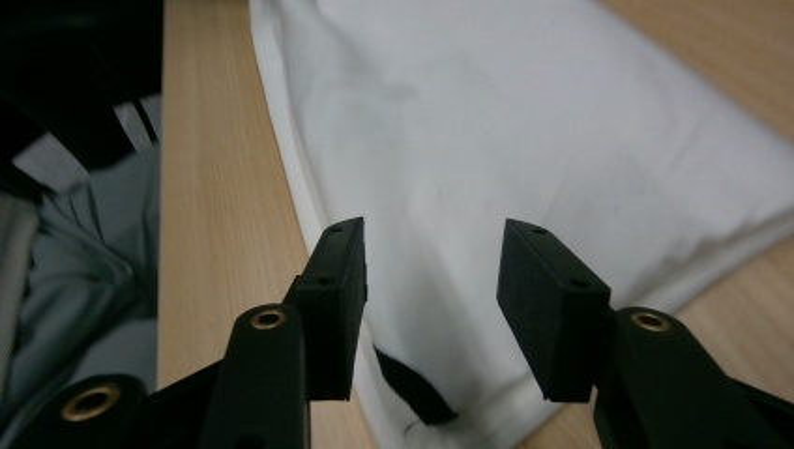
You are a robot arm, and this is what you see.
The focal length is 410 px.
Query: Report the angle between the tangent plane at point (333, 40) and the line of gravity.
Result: 89 deg.
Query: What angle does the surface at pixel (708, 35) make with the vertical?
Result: 90 deg.
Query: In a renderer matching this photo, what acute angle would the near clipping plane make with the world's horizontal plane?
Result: 36 deg.
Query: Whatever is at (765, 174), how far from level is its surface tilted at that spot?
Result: 23 deg.
